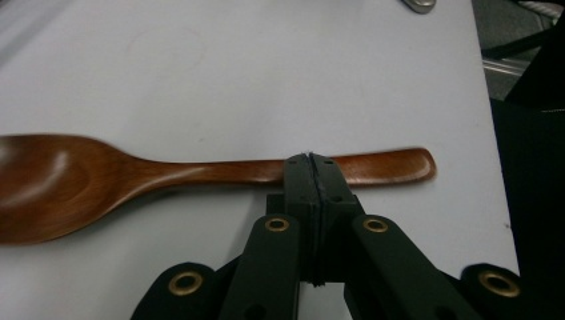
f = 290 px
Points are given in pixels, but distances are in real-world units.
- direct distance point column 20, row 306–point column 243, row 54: 5 inches
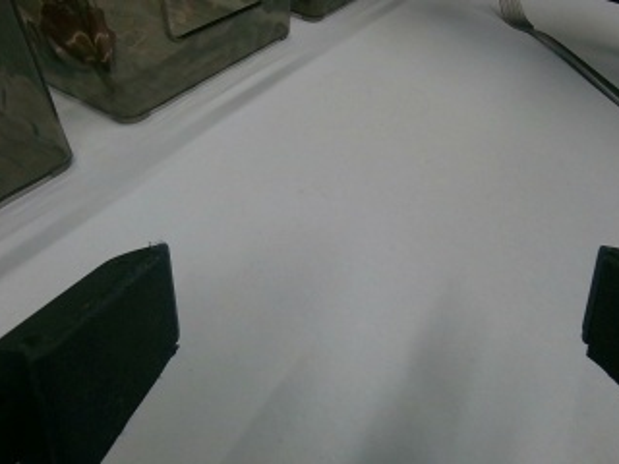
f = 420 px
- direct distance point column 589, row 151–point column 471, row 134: 3 inches
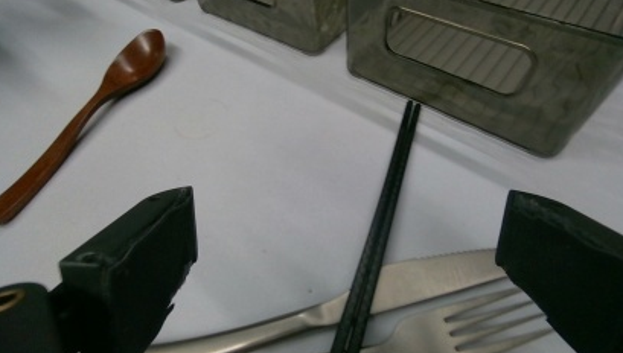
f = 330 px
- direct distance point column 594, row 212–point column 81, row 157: 12 inches
